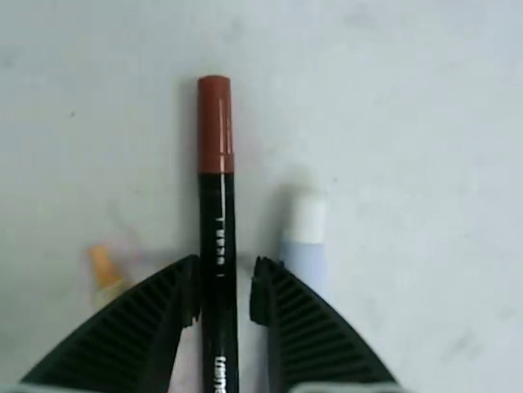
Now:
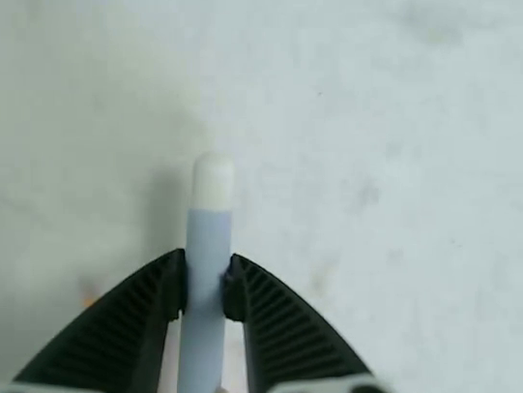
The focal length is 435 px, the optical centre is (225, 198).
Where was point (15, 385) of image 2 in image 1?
on the gripper
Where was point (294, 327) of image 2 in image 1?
on the gripper
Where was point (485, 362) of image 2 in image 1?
out of view
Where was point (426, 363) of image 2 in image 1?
out of view
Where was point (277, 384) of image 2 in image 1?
on the gripper
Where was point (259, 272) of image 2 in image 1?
on the gripper
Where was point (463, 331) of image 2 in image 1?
out of view
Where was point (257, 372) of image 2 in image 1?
on the gripper
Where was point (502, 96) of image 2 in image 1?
out of view
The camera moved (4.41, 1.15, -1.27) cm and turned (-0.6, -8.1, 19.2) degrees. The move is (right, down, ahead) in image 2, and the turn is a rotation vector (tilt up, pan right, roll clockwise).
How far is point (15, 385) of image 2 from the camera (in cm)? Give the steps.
Match in image 1: it moves with the camera, so can't triangulate
Depth by eye ≈ 7.6 cm
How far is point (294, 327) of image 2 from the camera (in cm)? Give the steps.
Match in image 1: it moves with the camera, so can't triangulate
Depth by eye ≈ 9.8 cm
